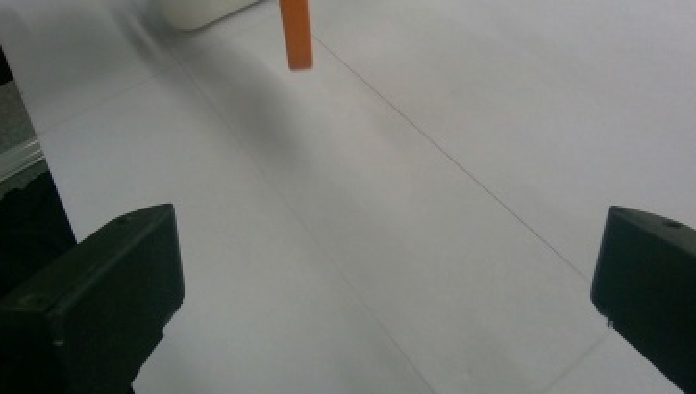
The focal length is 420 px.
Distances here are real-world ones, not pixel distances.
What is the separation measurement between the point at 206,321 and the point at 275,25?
0.745 ft

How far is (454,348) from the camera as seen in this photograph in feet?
0.62

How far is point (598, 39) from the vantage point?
11.28 inches

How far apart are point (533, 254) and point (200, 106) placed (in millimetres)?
227

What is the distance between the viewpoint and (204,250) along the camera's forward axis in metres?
0.23

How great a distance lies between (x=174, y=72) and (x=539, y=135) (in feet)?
0.83

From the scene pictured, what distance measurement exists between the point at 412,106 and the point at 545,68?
0.309 ft

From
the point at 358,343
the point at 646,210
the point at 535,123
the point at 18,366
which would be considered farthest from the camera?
the point at 535,123

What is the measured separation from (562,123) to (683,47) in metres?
0.11

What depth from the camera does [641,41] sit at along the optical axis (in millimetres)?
282

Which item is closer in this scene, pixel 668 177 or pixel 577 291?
pixel 577 291

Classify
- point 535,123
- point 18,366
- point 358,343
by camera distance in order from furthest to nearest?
point 535,123
point 358,343
point 18,366

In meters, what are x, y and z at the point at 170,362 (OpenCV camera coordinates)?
(-0.085, 0.079, 0.197)

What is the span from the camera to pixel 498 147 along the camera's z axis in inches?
9.68

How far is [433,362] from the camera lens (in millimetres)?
187

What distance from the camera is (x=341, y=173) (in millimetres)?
245

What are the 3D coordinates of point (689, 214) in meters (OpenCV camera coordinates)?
(0.176, 0.009, 0.214)

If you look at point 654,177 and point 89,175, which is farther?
point 89,175

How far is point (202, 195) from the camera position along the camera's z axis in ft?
0.81

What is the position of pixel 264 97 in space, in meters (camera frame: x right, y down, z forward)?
(-0.057, -0.068, 0.284)

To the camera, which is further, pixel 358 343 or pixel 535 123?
pixel 535 123

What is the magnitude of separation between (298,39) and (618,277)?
0.482 feet

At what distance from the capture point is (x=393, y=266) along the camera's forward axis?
0.698 feet
